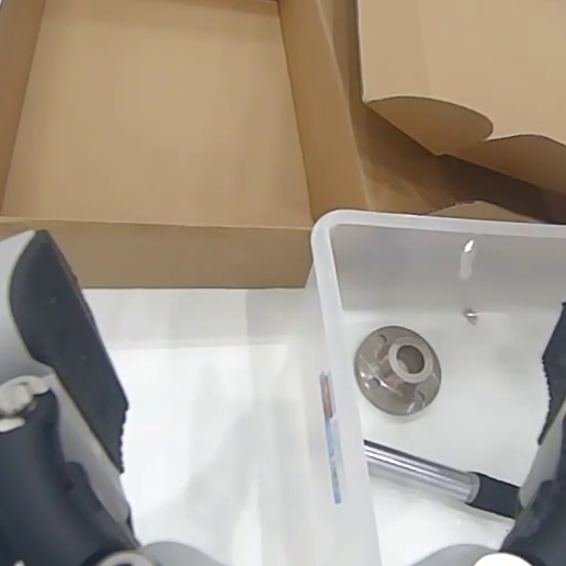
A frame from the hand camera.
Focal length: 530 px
Which is nearer to bumping into the bottom border of the picture: the flange at (x=397, y=369) or the rod at (x=432, y=478)?
Options: the rod | the flange
Answer:
the rod
To slide the rod at (x=432, y=478) toward the centre of the photo, which side of it should I push, left or right?
Options: left | right
Answer:
right
